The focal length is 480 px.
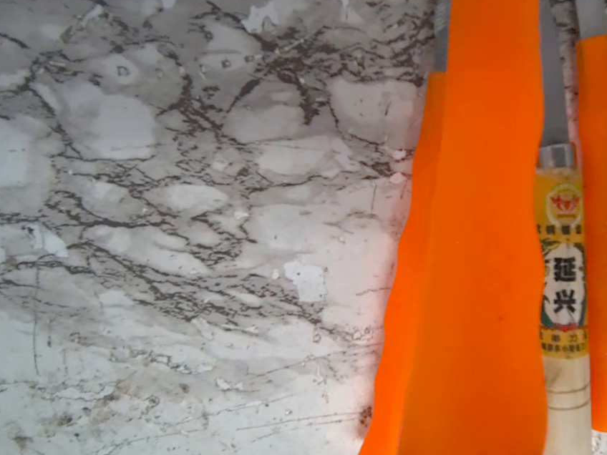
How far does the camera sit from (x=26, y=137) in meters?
0.197

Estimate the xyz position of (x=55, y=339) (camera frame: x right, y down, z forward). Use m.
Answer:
(-0.084, 0.037, 0.210)

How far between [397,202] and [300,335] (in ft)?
0.202

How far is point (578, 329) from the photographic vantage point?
15.8 centimetres

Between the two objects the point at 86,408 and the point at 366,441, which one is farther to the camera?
the point at 86,408

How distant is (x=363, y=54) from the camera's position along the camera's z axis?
0.571ft

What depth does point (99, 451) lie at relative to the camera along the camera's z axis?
0.216 m

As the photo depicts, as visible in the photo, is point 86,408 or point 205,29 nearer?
point 205,29

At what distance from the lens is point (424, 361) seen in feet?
0.255

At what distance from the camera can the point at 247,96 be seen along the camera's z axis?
183 millimetres

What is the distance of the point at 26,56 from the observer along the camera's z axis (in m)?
0.192

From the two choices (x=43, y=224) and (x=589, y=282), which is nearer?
(x=589, y=282)

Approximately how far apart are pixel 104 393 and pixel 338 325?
0.089m

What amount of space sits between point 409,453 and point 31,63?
177mm

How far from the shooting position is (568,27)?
0.161 metres

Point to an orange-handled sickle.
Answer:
(489, 129)

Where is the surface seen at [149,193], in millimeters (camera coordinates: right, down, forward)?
(-50, -12, 195)

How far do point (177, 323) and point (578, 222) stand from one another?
0.153 metres
